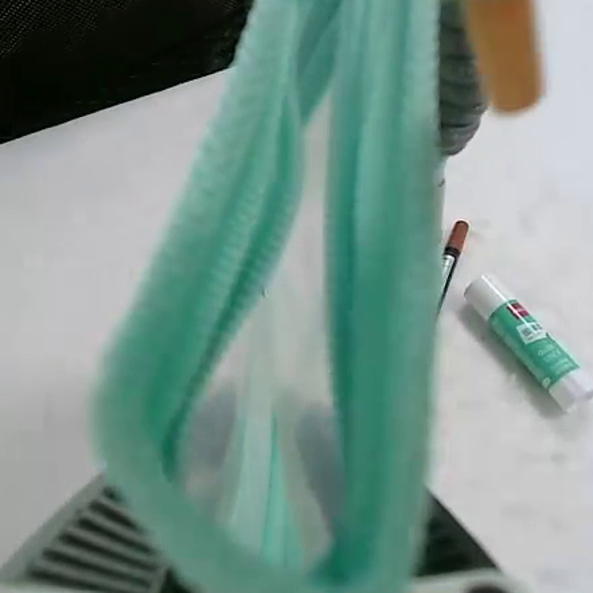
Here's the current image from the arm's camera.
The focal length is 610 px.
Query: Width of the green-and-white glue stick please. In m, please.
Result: 0.019 m
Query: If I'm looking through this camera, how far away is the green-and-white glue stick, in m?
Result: 0.289 m
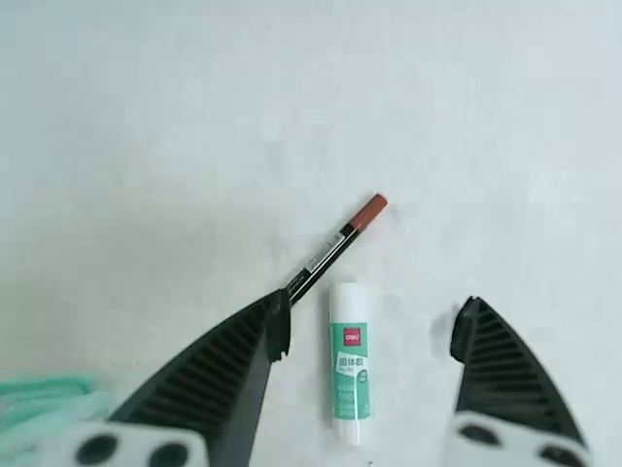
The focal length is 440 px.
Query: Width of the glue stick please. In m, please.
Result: 0.019 m
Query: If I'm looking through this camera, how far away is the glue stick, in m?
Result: 0.237 m
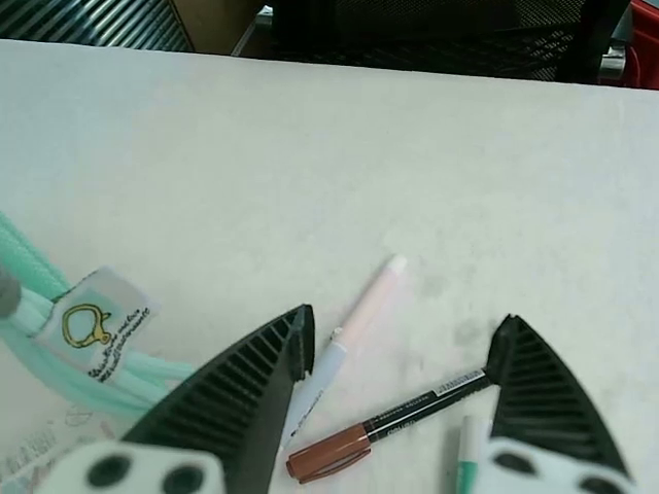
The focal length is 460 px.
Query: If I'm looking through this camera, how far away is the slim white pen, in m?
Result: 0.275 m
